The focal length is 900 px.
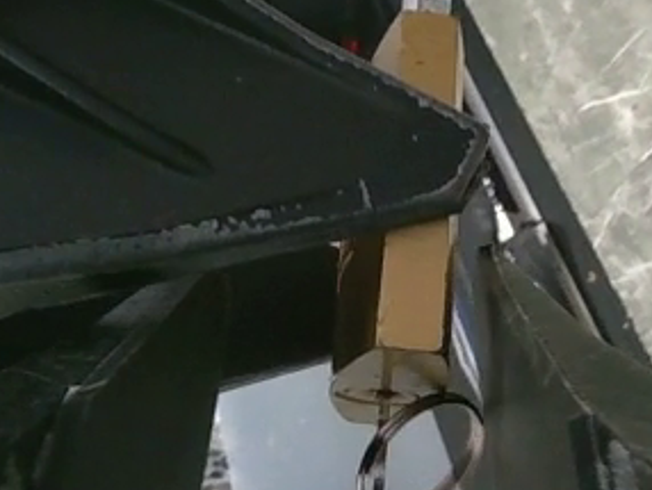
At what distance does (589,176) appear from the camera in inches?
14.41

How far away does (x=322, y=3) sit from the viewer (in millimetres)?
531

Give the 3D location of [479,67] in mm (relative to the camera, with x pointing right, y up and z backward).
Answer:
(78, 90, -442)

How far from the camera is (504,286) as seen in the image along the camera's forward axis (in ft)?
0.401

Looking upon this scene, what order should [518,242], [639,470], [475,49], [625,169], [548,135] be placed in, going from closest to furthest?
[639,470] < [625,169] < [548,135] < [518,242] < [475,49]

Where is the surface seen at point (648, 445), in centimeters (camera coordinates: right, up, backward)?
(2.5, -1.5, -7.0)

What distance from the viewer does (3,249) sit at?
0.343 feet

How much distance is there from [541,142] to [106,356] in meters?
0.324

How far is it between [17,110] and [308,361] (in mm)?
84

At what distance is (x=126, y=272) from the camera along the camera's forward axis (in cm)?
10.8

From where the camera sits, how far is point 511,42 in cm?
41.2

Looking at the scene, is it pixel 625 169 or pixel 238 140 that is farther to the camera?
pixel 625 169

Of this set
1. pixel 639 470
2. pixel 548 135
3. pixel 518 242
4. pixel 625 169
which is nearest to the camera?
pixel 639 470

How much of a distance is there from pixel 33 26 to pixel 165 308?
0.132 ft

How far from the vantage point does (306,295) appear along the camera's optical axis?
0.181 m

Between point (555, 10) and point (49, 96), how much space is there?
31.2 cm

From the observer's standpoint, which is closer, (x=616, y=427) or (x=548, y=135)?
(x=616, y=427)

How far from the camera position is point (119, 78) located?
11.4cm

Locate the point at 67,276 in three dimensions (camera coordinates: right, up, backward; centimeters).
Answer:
(-2.9, -0.3, -10.4)

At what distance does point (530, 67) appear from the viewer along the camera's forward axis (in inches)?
15.79

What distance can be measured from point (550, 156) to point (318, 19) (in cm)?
20.0

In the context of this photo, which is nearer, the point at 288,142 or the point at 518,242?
the point at 288,142

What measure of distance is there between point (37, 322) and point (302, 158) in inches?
3.43
